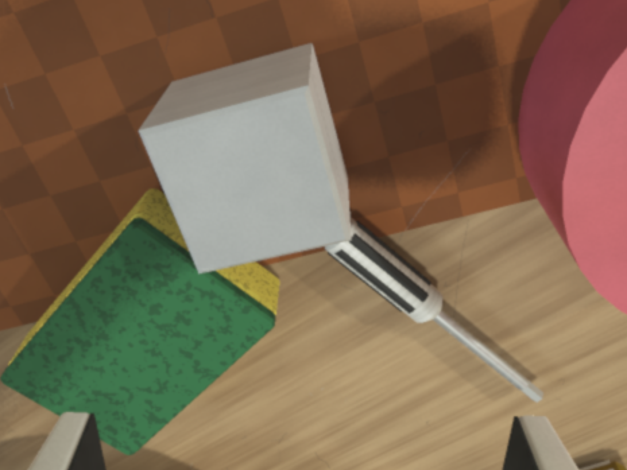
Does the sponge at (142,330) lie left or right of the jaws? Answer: left
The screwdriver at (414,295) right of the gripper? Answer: yes
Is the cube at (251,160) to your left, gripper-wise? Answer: yes
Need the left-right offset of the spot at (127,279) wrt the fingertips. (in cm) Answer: left 5.9
